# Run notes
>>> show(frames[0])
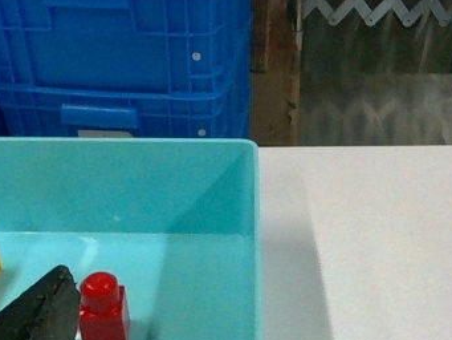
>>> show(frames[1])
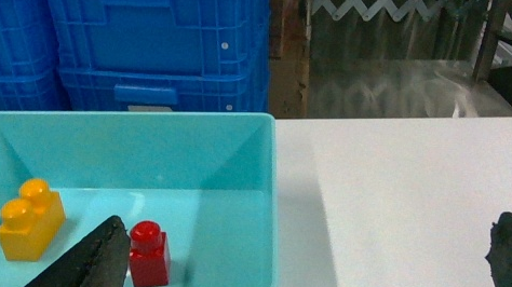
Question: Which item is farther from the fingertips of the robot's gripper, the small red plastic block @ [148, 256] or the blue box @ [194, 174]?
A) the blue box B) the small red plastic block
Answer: A

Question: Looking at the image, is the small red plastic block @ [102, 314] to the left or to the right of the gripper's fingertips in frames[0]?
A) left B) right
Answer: A

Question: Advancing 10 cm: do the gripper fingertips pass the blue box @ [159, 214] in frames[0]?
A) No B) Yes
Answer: A

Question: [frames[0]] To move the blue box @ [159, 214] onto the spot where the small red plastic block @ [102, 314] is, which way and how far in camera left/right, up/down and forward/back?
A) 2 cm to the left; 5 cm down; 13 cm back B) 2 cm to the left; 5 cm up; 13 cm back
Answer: A

